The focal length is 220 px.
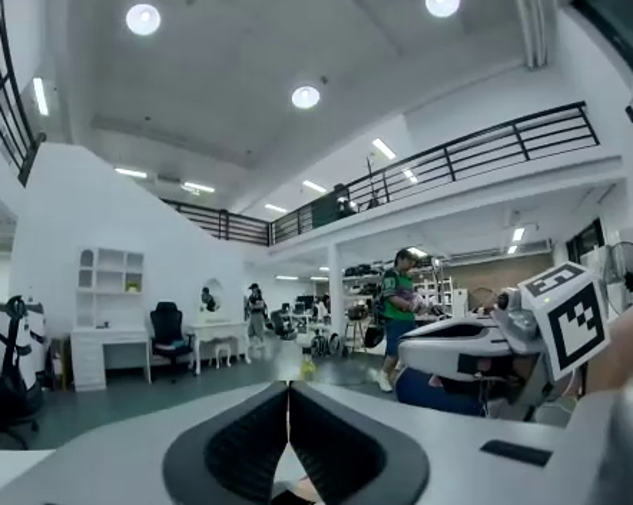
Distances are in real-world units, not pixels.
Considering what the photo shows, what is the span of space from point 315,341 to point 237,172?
6347 millimetres

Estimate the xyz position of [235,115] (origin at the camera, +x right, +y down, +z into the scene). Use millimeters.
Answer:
(-1973, -3630, 4903)

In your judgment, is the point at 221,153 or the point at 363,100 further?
the point at 221,153

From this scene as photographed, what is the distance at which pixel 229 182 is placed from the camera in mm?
7750

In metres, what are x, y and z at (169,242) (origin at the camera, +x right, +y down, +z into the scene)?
(-2.418, -0.210, 3.090)

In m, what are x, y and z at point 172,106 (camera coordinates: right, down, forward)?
(-3.451, -3.822, 4.208)

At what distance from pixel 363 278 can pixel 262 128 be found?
4.663 meters

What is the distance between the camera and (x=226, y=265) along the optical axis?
3.888m

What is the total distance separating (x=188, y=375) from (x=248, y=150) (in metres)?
6.270

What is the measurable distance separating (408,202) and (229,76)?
14.817 ft

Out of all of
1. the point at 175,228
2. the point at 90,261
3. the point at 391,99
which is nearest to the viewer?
the point at 90,261

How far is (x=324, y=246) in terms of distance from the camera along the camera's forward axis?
16.189ft

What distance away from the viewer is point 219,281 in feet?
12.149

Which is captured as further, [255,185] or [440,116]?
[255,185]

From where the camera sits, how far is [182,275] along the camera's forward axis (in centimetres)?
316.2

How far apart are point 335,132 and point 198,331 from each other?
5361 millimetres

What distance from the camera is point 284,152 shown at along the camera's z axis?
6165 mm

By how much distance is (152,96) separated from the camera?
3748mm

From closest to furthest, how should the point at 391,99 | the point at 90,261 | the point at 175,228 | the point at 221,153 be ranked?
the point at 90,261 < the point at 175,228 < the point at 391,99 < the point at 221,153

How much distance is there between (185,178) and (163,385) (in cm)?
725.0

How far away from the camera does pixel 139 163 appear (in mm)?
5589

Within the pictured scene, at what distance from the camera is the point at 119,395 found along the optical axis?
5.100 ft
